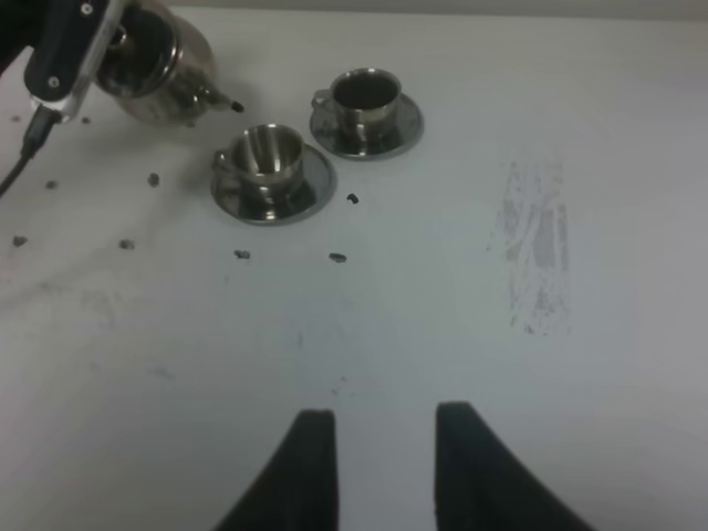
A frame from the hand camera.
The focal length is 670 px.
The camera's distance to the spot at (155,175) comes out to 0.553 meters.
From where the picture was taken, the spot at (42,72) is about 0.354 meters away.
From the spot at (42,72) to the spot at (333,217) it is 0.224 meters.
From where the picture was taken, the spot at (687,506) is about 0.089 meters away.
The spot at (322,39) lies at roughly 0.678 meters from the camera.
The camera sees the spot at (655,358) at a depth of 0.415 meters.
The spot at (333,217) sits 0.511 meters from the camera.
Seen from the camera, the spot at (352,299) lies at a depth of 0.458 meters.
